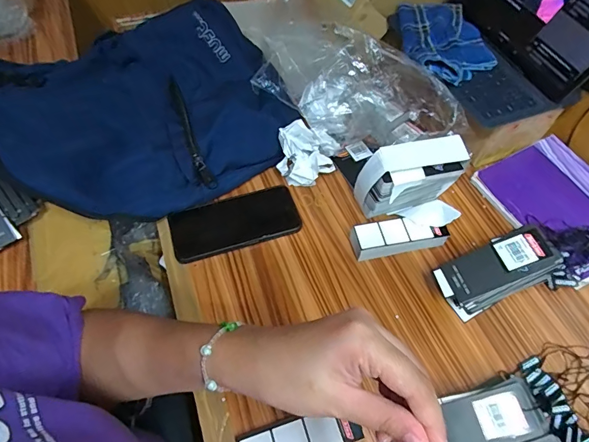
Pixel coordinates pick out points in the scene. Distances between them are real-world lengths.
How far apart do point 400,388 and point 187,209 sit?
1.296 ft

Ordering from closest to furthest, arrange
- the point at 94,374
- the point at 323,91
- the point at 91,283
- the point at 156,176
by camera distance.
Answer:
the point at 94,374 → the point at 91,283 → the point at 156,176 → the point at 323,91

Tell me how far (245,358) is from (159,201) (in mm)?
331

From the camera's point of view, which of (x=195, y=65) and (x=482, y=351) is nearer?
(x=482, y=351)

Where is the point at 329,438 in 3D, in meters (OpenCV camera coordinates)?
(0.035, 0.214, 0.379)

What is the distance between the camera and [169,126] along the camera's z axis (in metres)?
0.577

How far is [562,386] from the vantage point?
0.429m

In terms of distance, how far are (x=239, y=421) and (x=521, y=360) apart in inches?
12.88

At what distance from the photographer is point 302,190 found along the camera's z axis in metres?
0.571

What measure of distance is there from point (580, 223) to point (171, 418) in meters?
0.617

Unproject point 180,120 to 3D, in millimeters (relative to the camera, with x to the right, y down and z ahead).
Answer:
(-170, -150, 573)

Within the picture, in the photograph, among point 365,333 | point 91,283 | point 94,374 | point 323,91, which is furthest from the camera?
point 323,91

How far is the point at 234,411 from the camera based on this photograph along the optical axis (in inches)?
16.11

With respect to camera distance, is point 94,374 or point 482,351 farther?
point 482,351

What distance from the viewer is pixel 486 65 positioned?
1.829ft

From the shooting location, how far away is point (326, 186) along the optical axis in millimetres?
574

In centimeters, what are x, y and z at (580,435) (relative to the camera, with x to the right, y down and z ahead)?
(29.4, 22.0, 39.5)

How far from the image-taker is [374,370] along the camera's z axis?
0.203 meters

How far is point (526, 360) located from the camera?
1.461 ft

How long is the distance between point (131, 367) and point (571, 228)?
56.2cm

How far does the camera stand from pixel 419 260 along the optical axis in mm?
515

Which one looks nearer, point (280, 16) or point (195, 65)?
point (280, 16)

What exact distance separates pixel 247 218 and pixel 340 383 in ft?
1.122
